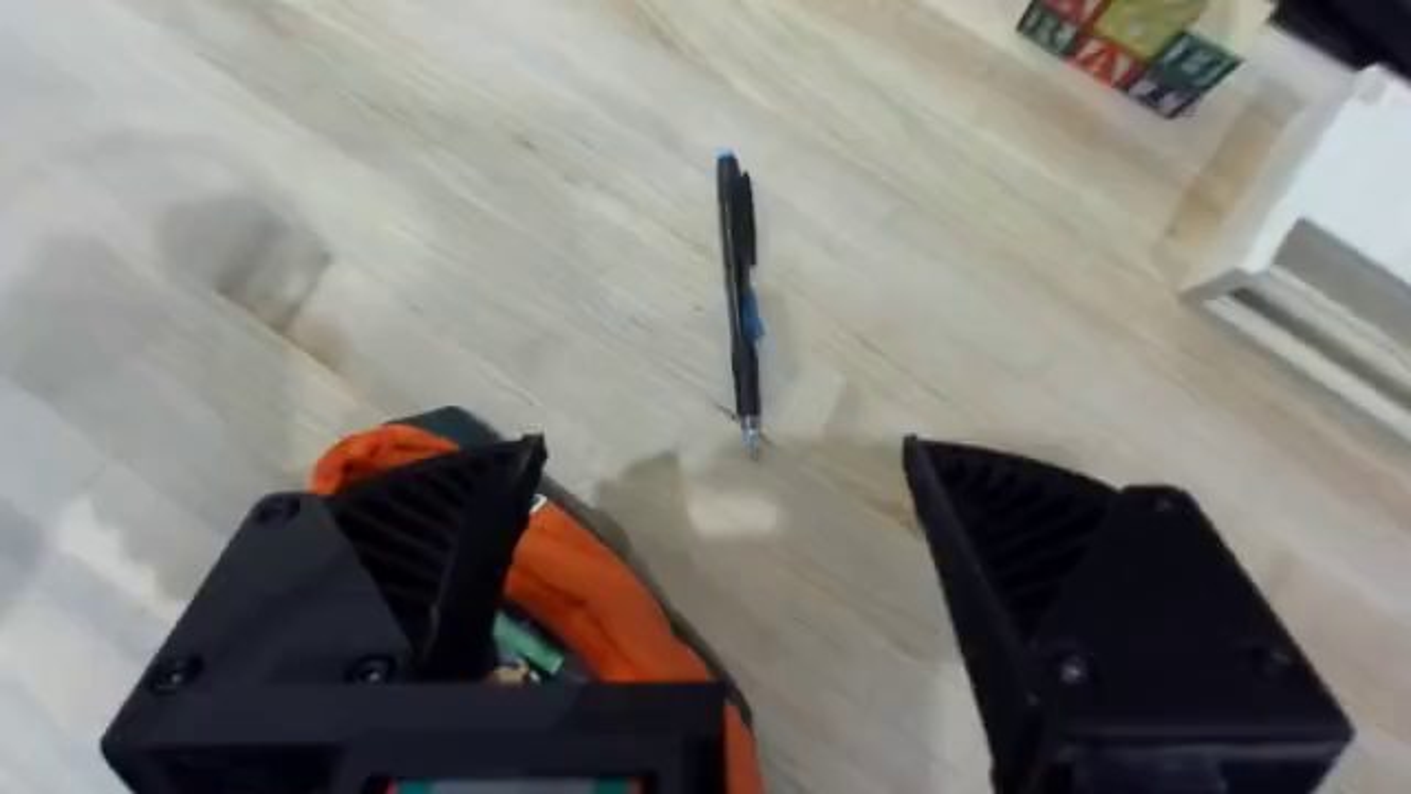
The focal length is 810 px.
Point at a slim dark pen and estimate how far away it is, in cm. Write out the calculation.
Pixel: (733, 179)
Edges: (731, 152), (756, 453)
Size in pixels = sqrt((756 - 731)^2 + (453 - 152)^2) = 302 px
True size ≈ 14.6 cm
Distance = focal length * true size / size in pixels = 810 * 14.6 / 302 = 39.2 cm
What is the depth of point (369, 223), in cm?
40.0
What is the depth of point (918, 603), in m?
0.371
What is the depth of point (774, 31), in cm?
40.8
